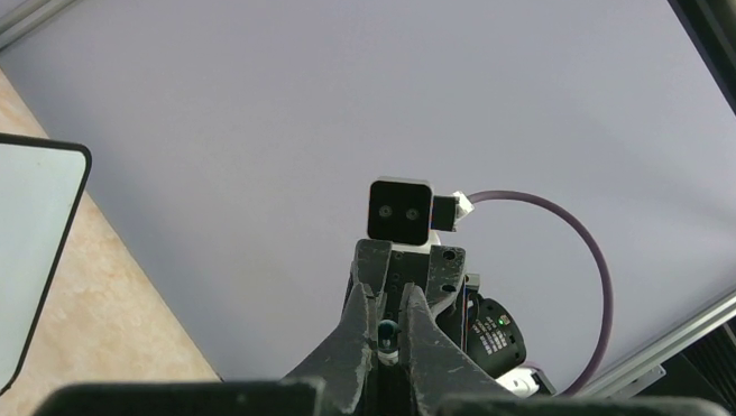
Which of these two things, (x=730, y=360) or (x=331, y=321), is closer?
(x=331, y=321)

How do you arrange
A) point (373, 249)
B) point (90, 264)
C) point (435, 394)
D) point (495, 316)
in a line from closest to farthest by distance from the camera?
point (435, 394) < point (373, 249) < point (495, 316) < point (90, 264)

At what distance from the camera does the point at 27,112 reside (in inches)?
28.96

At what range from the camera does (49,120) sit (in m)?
0.815

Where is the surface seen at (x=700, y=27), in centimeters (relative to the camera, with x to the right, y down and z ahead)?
(149.2, -81.0, 212.5)

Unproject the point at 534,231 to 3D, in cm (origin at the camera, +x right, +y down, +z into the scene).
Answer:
(27.7, 3.9, 79.1)

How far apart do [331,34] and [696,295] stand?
2.462 ft

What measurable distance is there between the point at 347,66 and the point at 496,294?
1.469ft

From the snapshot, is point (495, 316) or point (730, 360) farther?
point (730, 360)

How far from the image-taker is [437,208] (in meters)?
0.327

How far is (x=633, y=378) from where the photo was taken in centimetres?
79.6

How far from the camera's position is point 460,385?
77 mm

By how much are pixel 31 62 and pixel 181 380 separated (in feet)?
1.880

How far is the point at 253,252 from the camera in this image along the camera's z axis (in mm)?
812

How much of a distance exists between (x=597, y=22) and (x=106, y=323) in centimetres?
83.7

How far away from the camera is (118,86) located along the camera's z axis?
31.94 inches

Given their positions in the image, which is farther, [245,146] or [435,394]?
[245,146]

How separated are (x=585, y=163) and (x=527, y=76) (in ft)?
0.558

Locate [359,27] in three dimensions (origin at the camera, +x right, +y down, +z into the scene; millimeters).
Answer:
(-13, -290, 794)

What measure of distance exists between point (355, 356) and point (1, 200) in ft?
1.032

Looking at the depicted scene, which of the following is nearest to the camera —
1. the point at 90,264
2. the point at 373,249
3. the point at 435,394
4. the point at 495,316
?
the point at 435,394

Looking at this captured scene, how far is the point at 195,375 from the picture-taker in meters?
0.699

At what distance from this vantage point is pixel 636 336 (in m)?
0.795
